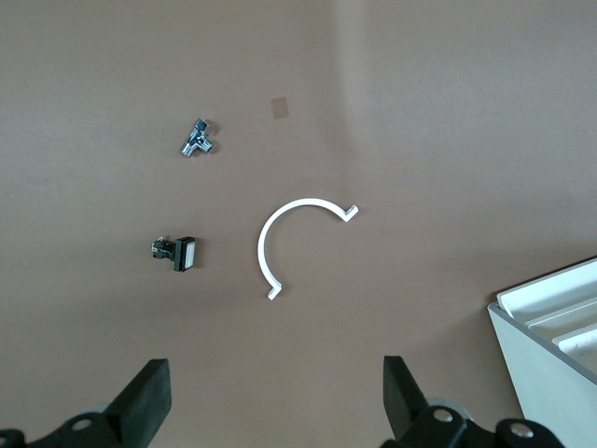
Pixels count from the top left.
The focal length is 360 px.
Which way is the white curved strip from the fingertips, left or right, and how far? I need it in centimeters.
right: 7.8

The white curved strip — how far ahead of the fingertips along the approach axis? I need it in centimeters. Leave out the unit.
40.6

The white curved strip: how far above or below the gripper axis, as the wrist camera sees it? I need it in centimeters.
up: 4.7

